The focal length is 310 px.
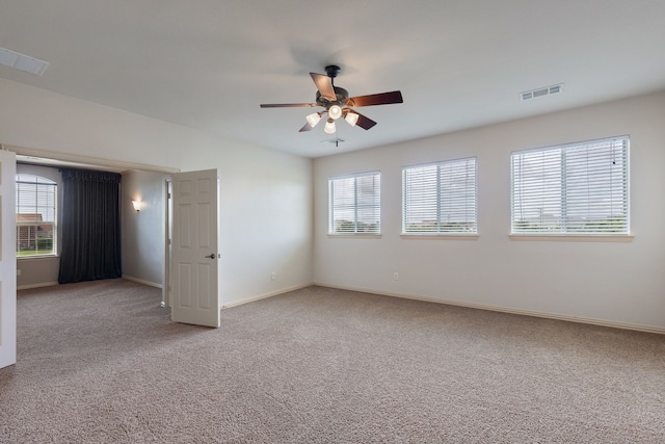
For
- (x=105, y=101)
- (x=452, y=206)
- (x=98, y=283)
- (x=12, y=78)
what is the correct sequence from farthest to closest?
(x=98, y=283) > (x=452, y=206) > (x=105, y=101) > (x=12, y=78)

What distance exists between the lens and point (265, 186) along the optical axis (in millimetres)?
5730

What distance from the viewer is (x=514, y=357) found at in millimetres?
3086

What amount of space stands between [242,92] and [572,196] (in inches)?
173

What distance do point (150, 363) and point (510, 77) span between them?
456 centimetres

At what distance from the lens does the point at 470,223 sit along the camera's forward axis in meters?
4.92

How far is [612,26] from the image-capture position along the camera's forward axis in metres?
2.33

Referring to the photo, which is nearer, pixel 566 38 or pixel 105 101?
pixel 566 38

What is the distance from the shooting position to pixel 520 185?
451 cm

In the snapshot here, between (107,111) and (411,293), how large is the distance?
16.9ft

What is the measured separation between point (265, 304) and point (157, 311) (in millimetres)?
1647

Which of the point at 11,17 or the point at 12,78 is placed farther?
the point at 12,78

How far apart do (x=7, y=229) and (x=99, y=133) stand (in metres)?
1.38

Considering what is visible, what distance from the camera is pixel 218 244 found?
13.3ft

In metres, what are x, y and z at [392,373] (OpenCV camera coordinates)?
(0.54, 1.36, 2.77)

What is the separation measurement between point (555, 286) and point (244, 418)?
166 inches

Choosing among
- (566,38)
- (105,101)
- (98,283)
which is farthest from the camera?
(98,283)

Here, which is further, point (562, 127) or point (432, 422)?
point (562, 127)

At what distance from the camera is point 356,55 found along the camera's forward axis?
2.69 meters

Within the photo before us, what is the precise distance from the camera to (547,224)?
430 centimetres

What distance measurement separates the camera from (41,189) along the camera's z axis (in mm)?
6906

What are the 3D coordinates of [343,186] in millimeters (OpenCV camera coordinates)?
(226, -732, 6406)

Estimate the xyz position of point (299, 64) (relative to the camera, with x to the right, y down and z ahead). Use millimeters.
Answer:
(-301, -1443, 2844)
